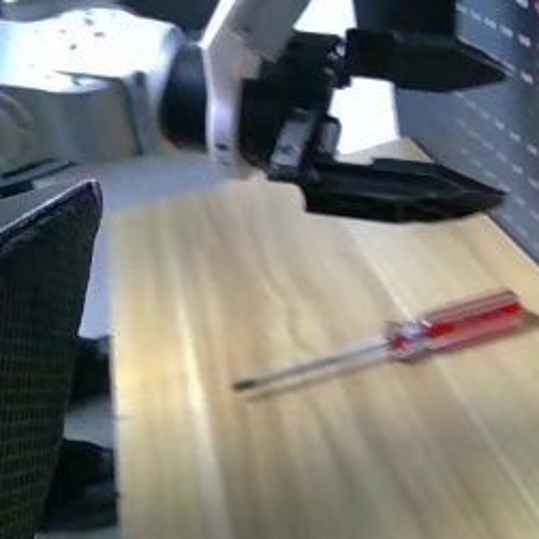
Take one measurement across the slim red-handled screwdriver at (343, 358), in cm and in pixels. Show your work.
True size ≈ 17.1 cm
Opposite edges: (239, 391), (519, 305)
Size in the image = √((519 - 239)² + (391 - 305)²) = 293 px
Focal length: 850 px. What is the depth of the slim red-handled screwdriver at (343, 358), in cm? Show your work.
Distance from the camera = focal length · true size / size in the image = 850 · 17.1 / 293 = 49.6 cm
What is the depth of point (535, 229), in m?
0.55
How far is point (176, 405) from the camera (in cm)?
47.3
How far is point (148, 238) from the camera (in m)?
0.68
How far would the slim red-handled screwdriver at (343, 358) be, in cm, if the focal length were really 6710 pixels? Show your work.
Distance from the camera = focal length · true size / size in the image = 6710 · 17.1 / 293 = 391.6 cm
